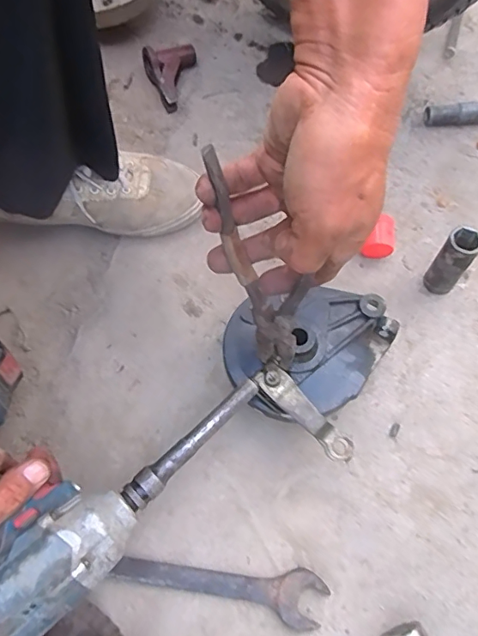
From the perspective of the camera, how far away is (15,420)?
18.66 inches

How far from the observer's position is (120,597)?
403mm

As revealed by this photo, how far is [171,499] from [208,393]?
0.099 metres

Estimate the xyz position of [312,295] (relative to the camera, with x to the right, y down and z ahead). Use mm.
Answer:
(68, -20, 457)

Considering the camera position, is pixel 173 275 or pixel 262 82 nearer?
pixel 173 275

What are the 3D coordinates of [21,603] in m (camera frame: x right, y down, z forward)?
(-0.136, 0.179, 0.310)

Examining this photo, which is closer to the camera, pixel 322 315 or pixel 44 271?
pixel 322 315

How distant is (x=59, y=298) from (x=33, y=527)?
257 millimetres

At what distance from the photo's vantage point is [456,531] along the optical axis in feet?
1.368

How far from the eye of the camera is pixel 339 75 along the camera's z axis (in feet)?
0.772

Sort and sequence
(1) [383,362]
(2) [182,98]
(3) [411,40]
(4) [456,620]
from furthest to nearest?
(2) [182,98] → (1) [383,362] → (4) [456,620] → (3) [411,40]

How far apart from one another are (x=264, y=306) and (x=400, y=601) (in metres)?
0.258

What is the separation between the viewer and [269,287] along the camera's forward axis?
0.354 m

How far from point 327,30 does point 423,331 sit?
324 mm

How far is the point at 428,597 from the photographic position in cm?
39.6

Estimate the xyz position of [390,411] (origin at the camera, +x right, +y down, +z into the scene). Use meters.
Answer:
(0.140, 0.086, 0.460)

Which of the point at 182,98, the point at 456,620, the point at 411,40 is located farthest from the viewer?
the point at 182,98

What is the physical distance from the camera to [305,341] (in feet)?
1.386

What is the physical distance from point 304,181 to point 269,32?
1.807 feet

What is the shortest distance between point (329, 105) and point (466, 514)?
35.9cm

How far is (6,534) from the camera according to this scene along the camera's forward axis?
341mm

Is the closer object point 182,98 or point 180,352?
point 180,352

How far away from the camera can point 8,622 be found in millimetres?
307
